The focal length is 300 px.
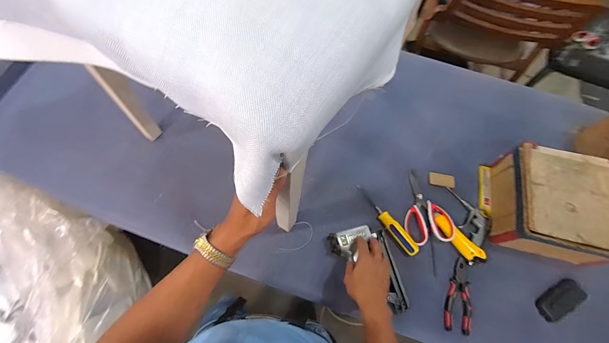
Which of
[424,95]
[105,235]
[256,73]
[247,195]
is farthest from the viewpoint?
[105,235]

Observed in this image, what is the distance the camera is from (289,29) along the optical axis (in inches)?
11.79

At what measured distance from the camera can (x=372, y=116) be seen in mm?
804

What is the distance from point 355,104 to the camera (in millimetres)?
805

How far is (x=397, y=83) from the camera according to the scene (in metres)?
0.815

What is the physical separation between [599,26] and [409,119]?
5.482 feet

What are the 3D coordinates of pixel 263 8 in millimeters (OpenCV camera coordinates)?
(-42, -166, 304)

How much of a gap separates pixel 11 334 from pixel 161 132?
77.2cm

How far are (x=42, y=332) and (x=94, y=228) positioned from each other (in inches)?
12.95

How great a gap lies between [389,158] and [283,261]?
0.375m

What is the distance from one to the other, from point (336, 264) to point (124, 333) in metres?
0.445

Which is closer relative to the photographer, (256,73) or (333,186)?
(256,73)

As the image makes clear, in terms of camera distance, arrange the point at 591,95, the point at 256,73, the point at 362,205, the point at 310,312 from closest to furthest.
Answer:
the point at 256,73, the point at 362,205, the point at 310,312, the point at 591,95

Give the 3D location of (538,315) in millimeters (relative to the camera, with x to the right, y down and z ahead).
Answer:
(529, 325, 674)

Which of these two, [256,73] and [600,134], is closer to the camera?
[256,73]

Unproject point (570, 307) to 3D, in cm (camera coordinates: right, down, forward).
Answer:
(59.5, 30.5, 66.6)

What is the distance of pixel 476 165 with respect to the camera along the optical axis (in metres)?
0.785

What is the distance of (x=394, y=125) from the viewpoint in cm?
80.3

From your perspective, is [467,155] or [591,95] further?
[591,95]

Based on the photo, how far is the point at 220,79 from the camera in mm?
292

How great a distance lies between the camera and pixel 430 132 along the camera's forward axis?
0.800m

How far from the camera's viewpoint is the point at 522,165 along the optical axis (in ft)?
2.150
